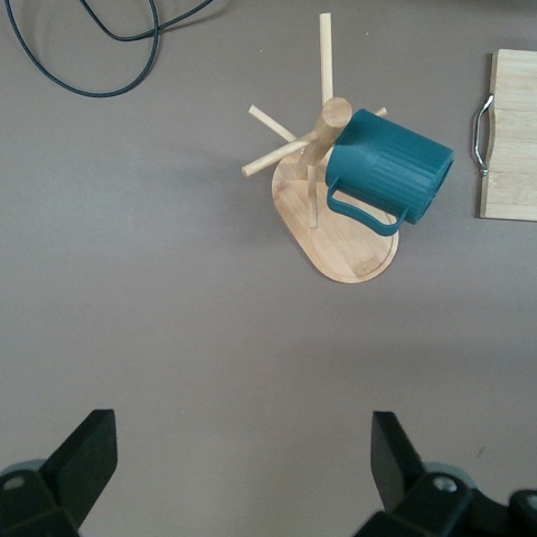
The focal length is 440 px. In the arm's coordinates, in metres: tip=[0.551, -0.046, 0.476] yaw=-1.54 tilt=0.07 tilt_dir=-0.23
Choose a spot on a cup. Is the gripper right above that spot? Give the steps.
Cup: pixel (385, 165)
Going straight down, the gripper lands at: (259, 307)
Error right in the image ≈ 0.120 m
Error up in the image ≈ 0.152 m
Image right, in the arm's axes = (cos(yaw), sin(yaw)) = (cos(-1.54), sin(-1.54)) = (0.031, -1.000)
Image up, in the arm's axes = (-sin(yaw), cos(yaw)) = (1.000, 0.031)
Move = error right * image right + error up * image up = 0.120 * (0.031, -1.000) + 0.152 * (1.000, 0.031) = (0.156, -0.115) m
New position = tip + move = (0.551, -0.046) + (0.156, -0.115) = (0.707, -0.161) m
Distance to move = sqrt(0.156^2 + (-0.115)^2) = 0.194 m
Lined up (within 0.02 m)? 0.194 >= 0.02, so no
